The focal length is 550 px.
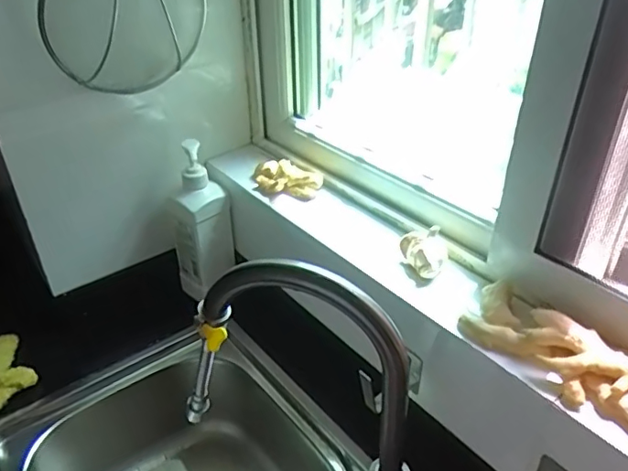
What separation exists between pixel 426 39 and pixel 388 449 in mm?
952

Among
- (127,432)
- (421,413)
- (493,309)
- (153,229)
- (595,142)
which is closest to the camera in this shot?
(595,142)

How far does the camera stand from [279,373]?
2.707 feet

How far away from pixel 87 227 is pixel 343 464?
0.616 metres

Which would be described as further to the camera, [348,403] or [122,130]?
[348,403]

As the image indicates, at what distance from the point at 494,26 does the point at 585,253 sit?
0.881m

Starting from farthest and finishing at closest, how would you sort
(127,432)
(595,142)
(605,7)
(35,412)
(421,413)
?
(127,432) → (35,412) → (421,413) → (595,142) → (605,7)

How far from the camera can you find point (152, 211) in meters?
1.011

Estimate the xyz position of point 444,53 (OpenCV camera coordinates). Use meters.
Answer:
(0.297, -0.415, 1.267)

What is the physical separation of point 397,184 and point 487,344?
0.848ft

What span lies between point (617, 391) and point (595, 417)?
1.16 inches

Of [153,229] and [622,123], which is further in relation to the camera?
[153,229]

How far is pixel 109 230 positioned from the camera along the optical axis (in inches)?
39.93

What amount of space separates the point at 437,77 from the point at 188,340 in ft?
2.741

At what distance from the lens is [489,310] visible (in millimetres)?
581

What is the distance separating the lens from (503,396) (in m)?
0.658

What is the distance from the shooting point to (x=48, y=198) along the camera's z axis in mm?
893

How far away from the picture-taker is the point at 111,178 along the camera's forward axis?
92.0 centimetres

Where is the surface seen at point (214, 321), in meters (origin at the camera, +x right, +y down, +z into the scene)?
(-0.093, 0.081, 0.512)

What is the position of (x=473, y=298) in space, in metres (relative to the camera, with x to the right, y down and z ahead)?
(0.185, 0.073, 0.642)

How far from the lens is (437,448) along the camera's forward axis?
0.678 meters

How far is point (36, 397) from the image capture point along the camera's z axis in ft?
2.644

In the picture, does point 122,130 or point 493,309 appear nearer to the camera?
point 493,309
